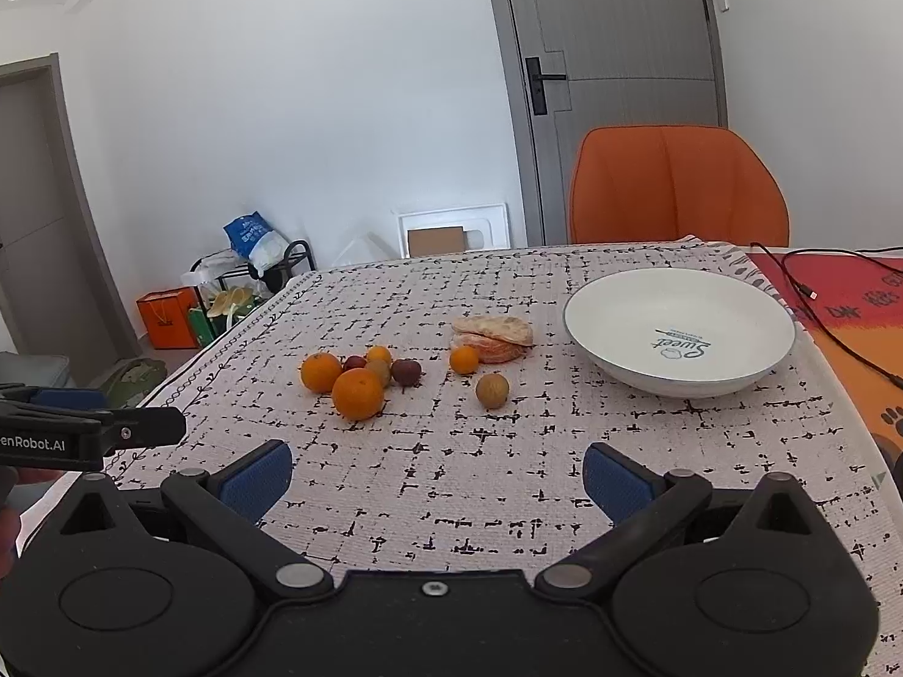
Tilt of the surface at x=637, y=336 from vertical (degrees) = 84
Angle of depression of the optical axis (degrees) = 28
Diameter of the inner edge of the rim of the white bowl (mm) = 194
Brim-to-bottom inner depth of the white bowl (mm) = 34
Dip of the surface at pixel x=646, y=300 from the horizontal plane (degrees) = 35
